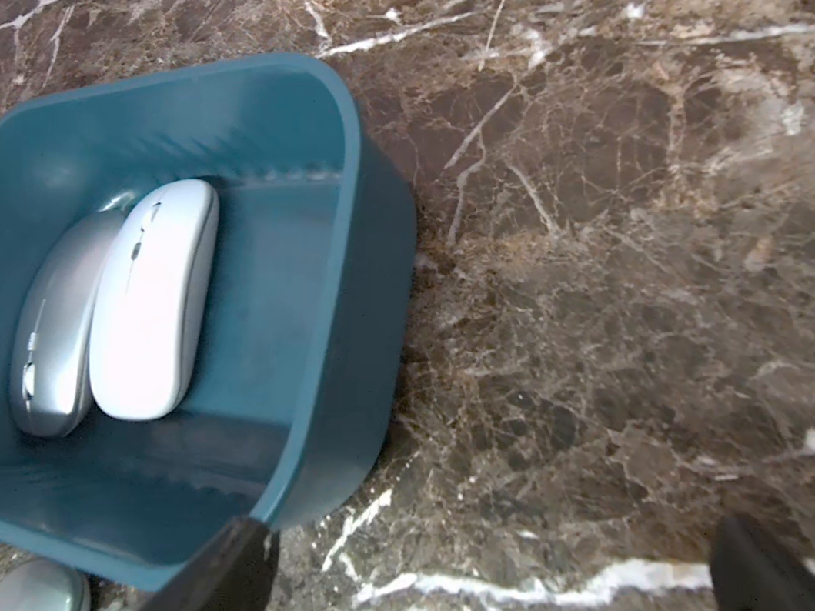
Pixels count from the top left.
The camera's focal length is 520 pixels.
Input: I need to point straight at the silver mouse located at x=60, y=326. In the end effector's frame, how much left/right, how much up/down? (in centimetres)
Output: Go 21.1 cm to the left and 5.6 cm down.
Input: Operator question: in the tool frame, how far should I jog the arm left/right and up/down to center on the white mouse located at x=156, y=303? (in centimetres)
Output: Aligning the claw with the white mouse located at x=156, y=303 in the end effector's frame takes 15.2 cm to the left and 3.8 cm down.
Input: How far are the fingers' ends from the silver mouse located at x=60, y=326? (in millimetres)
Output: That's about 264 mm.
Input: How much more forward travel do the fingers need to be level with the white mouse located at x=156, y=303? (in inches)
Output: That'd be 5.5 in.
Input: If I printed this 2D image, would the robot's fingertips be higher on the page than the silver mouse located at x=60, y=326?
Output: No.
